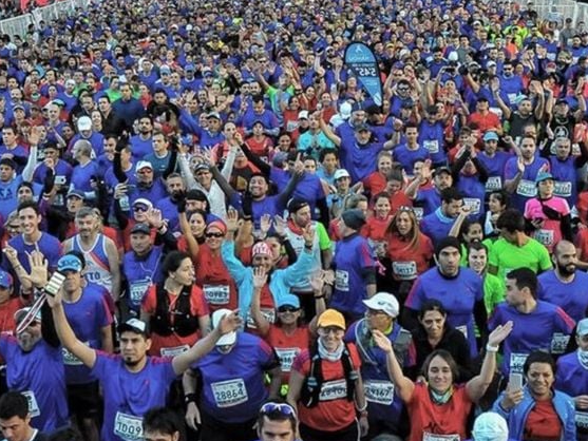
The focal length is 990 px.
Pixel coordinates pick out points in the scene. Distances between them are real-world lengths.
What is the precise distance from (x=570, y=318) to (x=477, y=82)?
8172mm

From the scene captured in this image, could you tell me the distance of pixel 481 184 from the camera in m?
9.93

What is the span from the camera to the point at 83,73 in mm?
16808

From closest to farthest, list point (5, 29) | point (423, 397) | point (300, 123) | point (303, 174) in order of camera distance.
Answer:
1. point (423, 397)
2. point (303, 174)
3. point (300, 123)
4. point (5, 29)

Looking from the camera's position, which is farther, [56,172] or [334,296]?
[56,172]

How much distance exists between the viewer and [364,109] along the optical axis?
12.3 metres

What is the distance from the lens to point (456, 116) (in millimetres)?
12554

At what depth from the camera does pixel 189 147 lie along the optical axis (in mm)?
10727

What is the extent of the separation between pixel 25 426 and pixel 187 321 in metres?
1.58

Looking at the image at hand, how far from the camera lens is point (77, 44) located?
22.6 meters

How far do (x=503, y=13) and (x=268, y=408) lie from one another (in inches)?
943

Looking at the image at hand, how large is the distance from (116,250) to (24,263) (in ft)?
2.55

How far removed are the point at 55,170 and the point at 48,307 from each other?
449 centimetres

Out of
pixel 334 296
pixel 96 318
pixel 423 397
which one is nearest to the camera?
pixel 423 397

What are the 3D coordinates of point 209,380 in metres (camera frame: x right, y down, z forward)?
(-0.50, 0.95, 5.91)

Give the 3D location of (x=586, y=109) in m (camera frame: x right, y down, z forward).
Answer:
(3.90, -1.49, 13.28)

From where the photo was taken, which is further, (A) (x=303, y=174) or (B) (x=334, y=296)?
(A) (x=303, y=174)

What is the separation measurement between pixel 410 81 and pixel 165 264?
26.2 ft

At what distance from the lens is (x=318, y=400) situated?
18.8 feet

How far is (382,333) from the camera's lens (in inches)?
231

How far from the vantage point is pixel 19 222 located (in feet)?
25.3

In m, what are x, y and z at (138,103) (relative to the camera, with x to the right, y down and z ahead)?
(-2.19, -1.65, 13.83)

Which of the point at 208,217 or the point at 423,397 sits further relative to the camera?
the point at 208,217
